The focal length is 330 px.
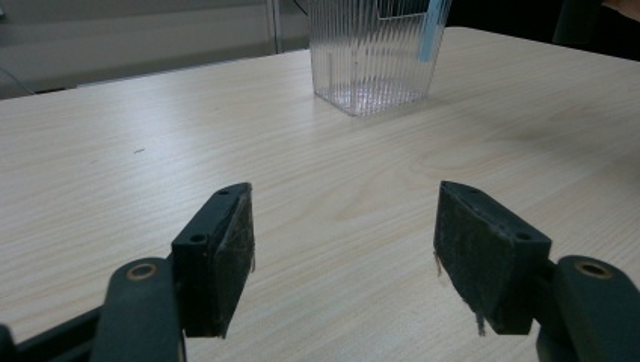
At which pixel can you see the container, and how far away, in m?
(373, 52), 0.274 m

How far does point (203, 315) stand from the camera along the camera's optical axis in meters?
0.071

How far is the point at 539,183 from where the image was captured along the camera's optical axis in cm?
22.5

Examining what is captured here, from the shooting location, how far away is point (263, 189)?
8.57 inches

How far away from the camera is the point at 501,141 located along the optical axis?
272 mm

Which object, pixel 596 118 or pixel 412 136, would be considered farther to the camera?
pixel 596 118

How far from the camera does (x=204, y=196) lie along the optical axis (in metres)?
0.212

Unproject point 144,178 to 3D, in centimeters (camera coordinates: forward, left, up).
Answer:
(22.9, 12.2, 0.1)

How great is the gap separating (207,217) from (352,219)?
0.415 feet

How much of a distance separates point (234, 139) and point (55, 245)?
0.463ft

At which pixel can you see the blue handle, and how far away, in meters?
[429,33], 0.293 meters

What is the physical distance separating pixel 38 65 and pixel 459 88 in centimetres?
141.4

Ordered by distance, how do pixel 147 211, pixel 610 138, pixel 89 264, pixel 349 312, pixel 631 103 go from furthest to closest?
pixel 631 103, pixel 610 138, pixel 147 211, pixel 89 264, pixel 349 312

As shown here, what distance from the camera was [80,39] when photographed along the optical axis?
3.809 feet

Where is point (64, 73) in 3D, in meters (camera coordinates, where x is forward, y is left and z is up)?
(1.189, 0.933, 0.392)

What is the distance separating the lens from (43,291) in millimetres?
153

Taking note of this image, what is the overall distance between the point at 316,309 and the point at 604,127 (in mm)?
316

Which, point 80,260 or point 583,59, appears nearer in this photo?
point 80,260

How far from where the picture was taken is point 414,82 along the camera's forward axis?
317 millimetres
